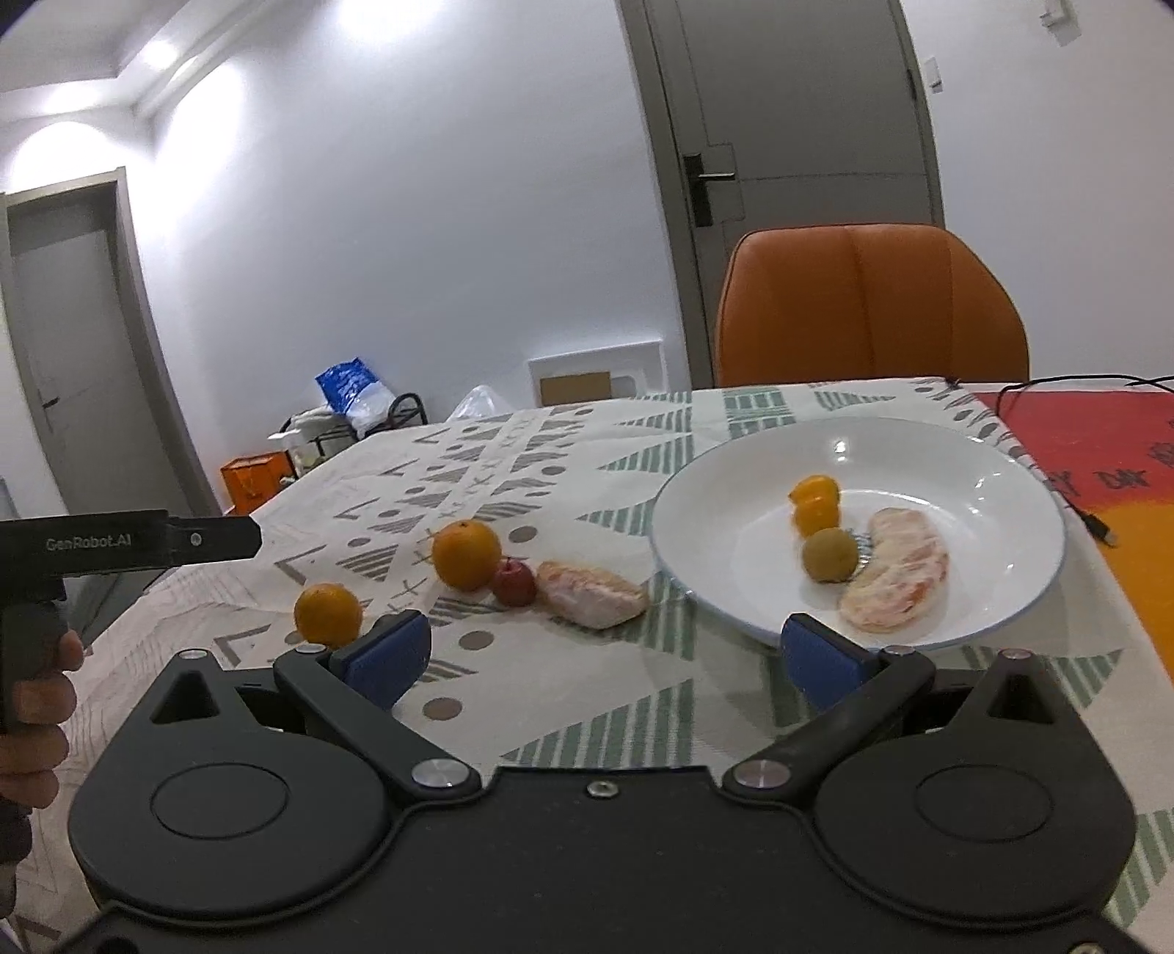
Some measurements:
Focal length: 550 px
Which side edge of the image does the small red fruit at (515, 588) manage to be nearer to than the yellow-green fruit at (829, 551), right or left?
left

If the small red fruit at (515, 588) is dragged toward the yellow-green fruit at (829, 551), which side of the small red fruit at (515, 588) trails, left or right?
left

